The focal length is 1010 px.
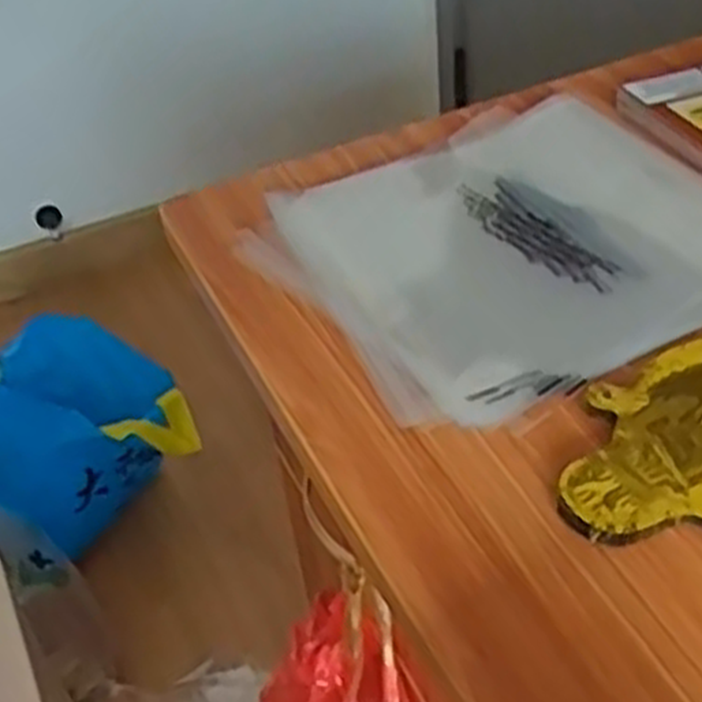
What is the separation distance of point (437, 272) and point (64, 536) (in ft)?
3.24

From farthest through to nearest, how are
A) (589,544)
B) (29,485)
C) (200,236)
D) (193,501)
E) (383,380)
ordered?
(193,501)
(29,485)
(200,236)
(383,380)
(589,544)

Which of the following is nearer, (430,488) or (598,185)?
(430,488)

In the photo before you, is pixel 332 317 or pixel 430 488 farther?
pixel 332 317

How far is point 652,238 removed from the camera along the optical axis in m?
0.51

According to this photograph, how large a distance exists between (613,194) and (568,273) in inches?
2.66

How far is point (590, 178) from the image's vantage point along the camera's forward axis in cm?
54.5

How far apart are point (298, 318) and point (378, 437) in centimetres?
9.6

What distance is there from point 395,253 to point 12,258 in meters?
1.41

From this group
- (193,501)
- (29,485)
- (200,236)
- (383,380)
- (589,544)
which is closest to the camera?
(589,544)

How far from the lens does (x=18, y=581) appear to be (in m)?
1.15

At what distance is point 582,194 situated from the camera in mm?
540

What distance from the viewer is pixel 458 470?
410 millimetres

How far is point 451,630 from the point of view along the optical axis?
0.35 m

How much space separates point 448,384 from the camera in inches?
17.46

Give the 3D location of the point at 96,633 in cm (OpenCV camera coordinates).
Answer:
(-29.7, 33.1, 118.6)

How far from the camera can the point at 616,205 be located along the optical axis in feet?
1.74

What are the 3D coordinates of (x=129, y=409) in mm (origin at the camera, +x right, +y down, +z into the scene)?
(-285, 76, 1326)

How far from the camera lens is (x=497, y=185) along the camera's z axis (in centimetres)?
55.4

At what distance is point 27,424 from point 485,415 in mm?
1018

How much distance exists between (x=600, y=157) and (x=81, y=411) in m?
0.93

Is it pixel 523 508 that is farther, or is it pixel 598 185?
pixel 598 185

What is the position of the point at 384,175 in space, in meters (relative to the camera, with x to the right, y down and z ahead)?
(0.019, -0.098, 0.569)
